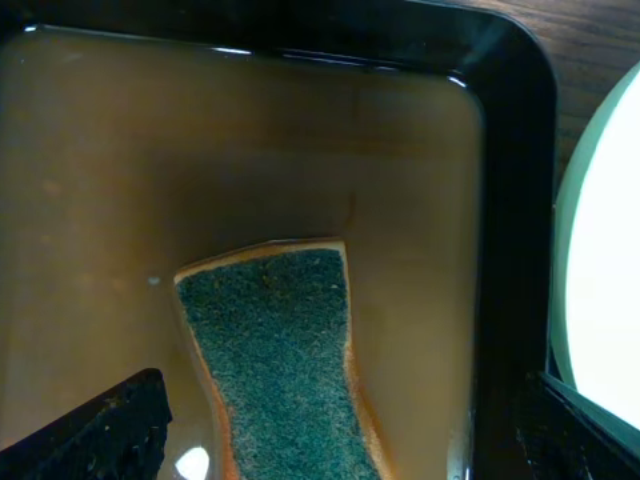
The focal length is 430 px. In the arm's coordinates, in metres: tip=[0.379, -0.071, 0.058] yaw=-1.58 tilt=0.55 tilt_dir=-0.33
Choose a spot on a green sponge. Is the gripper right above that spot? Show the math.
Green sponge: pixel (280, 354)
Where the gripper would land: (317, 360)
Gap right in the image ≈ -0.011 m
Gap up in the image ≈ 0.002 m
Image right, in the arm's axes = (cos(yaw), sin(yaw)) = (cos(-1.58), sin(-1.58)) = (-0.009, -1.000)
Image up, in the arm's axes = (-sin(yaw), cos(yaw)) = (1.000, -0.009)
Move = gap right × image right + gap up × image up = -0.011 × (-0.009, -1.000) + 0.002 × (1.000, -0.009) = (0.002, 0.011) m
New position = tip + move = (0.379, -0.071) + (0.002, 0.011) = (0.381, -0.060) m
Length of the move = √(0.002² + 0.011²) = 0.011 m
Lined up (within 0.02 m)? 0.011 < 0.02, so yes
